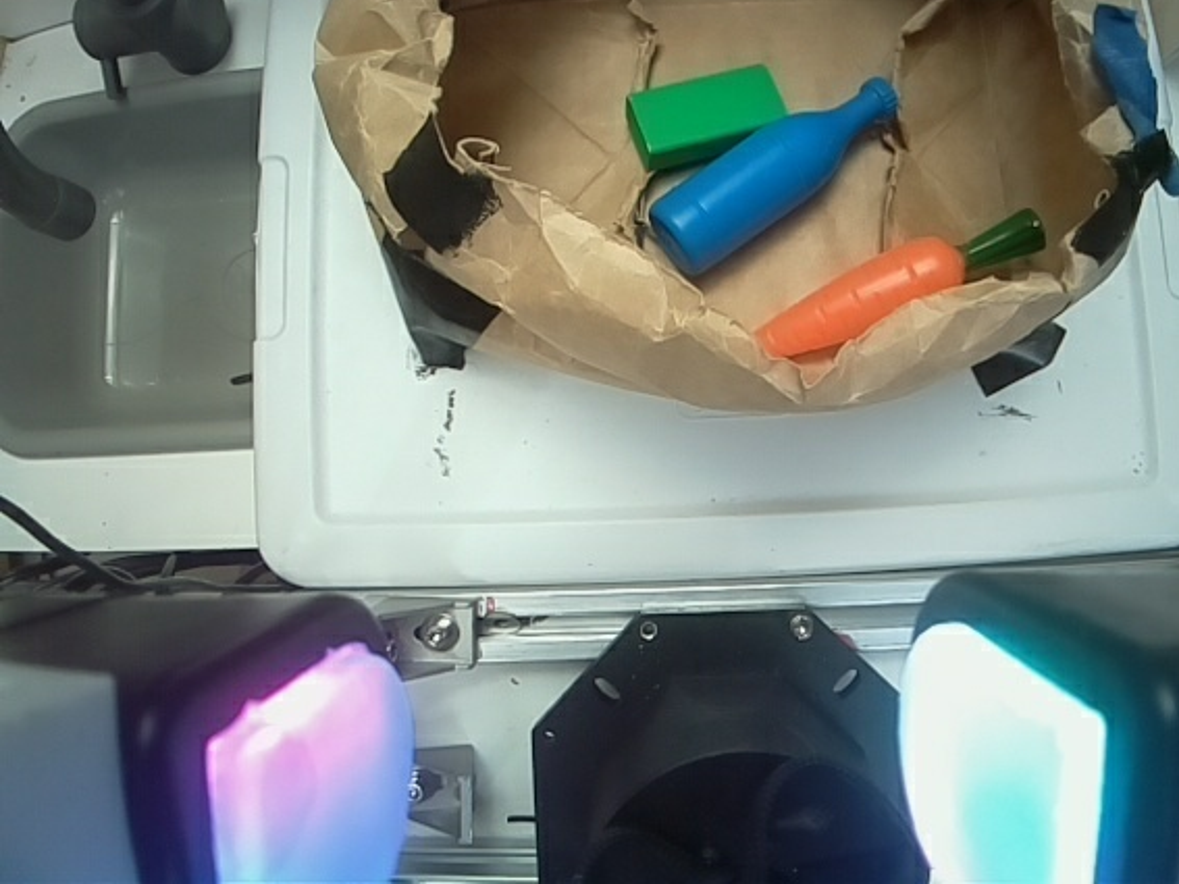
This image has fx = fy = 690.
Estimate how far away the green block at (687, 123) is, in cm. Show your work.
Real size ≈ 6.4 cm
Edges: (633, 137), (783, 99)
Apparent size = √((783 - 633)² + (137 - 99)²) = 155 px
Distance from the camera = focal length · real size / apparent size = 690 · 6.4 / 155 = 28.5 cm
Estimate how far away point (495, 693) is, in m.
0.284
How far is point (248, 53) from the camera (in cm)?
32.7
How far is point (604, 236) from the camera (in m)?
0.169
